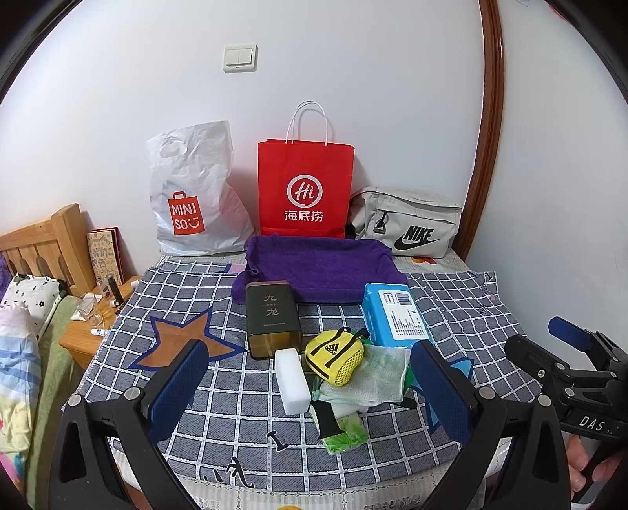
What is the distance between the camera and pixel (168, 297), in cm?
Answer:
approximately 44.1 cm
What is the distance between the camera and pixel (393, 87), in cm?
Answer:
approximately 50.6 cm
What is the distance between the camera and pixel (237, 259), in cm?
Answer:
approximately 57.2 cm
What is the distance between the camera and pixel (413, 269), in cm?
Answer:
approximately 60.2 cm
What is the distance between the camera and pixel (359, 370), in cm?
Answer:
approximately 28.7 cm
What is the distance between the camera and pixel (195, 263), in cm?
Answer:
approximately 53.5 cm
